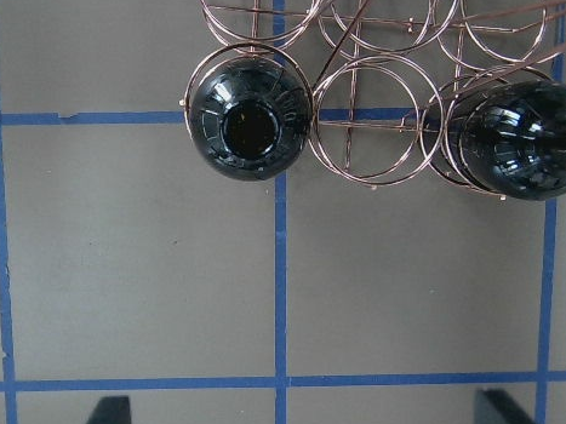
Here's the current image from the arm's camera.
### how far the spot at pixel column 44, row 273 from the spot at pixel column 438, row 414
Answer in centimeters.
about 38.0 centimeters

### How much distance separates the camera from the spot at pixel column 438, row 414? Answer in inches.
about 20.8 inches

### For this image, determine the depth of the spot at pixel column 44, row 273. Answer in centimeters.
about 49.1 centimeters

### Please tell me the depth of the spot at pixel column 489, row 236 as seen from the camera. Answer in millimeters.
about 505 millimeters

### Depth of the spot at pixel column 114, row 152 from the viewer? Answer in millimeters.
about 479 millimeters

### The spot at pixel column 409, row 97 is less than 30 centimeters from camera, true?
no

